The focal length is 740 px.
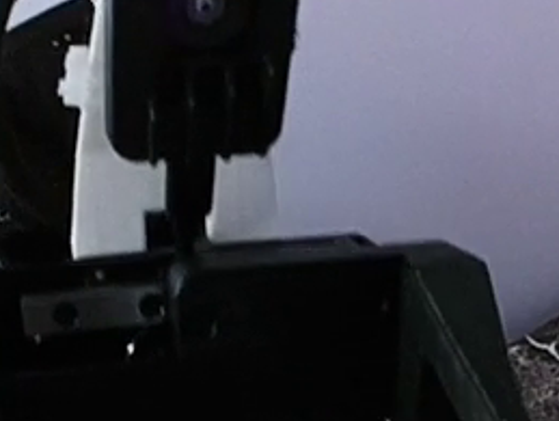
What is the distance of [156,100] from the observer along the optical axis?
0.144 m

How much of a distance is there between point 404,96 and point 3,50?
1.670 feet

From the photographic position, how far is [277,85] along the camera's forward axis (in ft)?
0.490

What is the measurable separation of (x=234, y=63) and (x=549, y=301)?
2.209 ft

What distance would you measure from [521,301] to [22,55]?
0.634 m

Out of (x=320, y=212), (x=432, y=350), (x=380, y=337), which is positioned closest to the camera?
(x=432, y=350)

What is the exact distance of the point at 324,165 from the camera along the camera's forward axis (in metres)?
0.673

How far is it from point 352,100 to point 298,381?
1.690 ft

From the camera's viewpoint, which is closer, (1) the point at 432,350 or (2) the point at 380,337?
(1) the point at 432,350

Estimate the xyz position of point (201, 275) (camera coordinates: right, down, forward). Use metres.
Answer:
(-0.017, 0.013, 0.156)

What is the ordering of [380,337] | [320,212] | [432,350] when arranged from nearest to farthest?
[432,350] → [380,337] → [320,212]

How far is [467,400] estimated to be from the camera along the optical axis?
134 mm

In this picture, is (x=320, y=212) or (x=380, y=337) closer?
(x=380, y=337)

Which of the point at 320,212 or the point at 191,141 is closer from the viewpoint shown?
the point at 191,141

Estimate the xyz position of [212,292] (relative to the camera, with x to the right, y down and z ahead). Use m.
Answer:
(-0.014, 0.017, 0.158)

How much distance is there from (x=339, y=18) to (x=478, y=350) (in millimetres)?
542

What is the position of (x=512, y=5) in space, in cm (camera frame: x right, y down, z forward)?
(21.5, -20.0, 66.4)

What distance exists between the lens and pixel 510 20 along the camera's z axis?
66.8 centimetres

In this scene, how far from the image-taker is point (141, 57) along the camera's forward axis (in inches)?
5.45

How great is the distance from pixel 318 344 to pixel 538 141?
23.35 inches

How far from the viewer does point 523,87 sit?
68.4 cm

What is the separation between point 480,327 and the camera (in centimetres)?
14.7

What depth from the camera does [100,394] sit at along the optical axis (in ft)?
0.531
